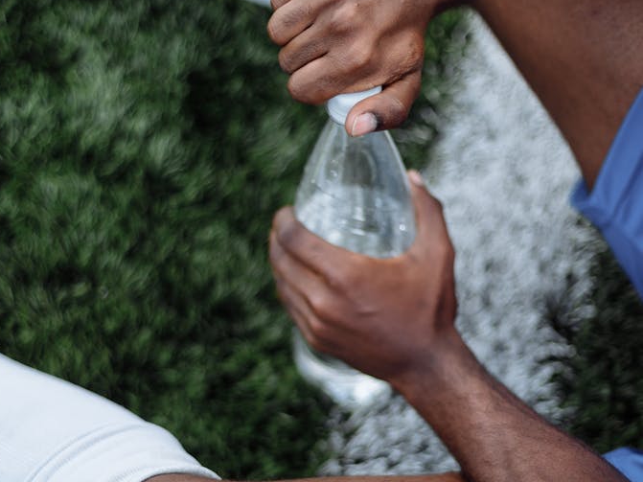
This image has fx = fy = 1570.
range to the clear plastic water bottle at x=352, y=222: 1.17 metres.
